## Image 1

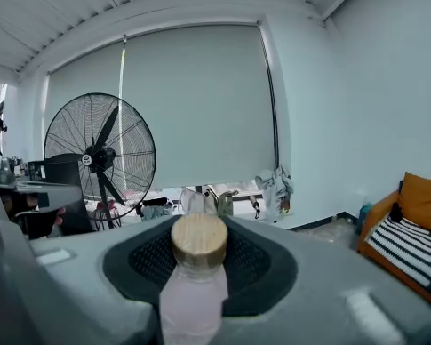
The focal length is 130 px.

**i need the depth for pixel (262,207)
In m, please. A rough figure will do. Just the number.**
1.3

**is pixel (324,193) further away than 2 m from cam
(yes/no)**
no

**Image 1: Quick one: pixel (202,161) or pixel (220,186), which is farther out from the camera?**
pixel (220,186)

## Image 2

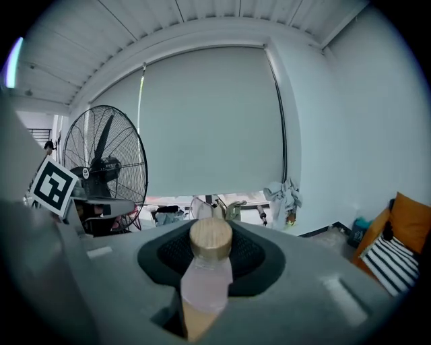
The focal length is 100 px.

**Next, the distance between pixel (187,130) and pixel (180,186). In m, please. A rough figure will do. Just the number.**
0.6

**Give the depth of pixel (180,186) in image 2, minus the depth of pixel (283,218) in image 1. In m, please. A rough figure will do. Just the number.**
-0.2

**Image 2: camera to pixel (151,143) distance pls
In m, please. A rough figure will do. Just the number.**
1.1

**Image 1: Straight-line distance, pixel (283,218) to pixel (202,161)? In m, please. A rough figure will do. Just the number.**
1.0

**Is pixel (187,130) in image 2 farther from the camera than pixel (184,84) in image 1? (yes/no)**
no

